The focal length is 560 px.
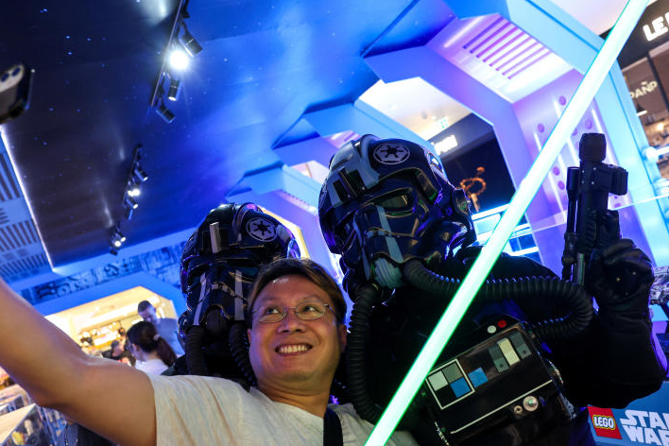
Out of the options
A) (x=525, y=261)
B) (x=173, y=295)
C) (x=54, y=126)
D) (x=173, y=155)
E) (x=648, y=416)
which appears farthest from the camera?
(x=173, y=295)

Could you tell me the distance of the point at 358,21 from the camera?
4.73 meters

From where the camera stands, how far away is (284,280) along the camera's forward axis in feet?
4.62

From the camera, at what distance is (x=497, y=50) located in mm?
5728

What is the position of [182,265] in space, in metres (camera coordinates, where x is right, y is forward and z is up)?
(-0.59, 2.19, -0.17)

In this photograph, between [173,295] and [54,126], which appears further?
[173,295]

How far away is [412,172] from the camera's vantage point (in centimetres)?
159

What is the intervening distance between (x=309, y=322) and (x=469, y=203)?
64 centimetres

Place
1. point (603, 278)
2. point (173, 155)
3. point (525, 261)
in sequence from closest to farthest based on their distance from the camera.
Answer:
point (603, 278) < point (525, 261) < point (173, 155)

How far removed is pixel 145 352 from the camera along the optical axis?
3766mm

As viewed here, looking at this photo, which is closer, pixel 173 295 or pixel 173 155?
pixel 173 155

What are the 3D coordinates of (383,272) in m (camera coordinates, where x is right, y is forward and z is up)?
(0.12, 1.39, -0.12)

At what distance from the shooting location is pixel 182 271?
2.23 meters

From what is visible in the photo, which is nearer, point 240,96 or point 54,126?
point 54,126

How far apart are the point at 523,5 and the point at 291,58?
2007mm

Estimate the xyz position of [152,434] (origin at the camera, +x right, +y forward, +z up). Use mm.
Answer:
(-340, 1043, -394)

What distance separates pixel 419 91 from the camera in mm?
8834

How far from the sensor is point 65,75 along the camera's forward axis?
3861 millimetres

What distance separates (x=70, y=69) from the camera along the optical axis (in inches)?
150

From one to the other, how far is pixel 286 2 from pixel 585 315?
3423 millimetres

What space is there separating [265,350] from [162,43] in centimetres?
317

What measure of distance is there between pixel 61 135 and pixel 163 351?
234 centimetres

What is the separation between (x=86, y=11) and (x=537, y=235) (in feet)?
10.7
